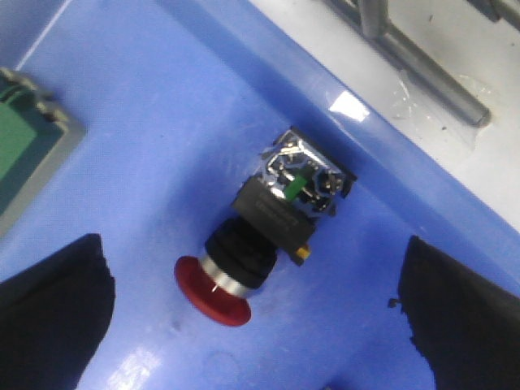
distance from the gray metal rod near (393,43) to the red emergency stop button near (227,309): 4.9 inches
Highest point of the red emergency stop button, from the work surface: 1.6 inches
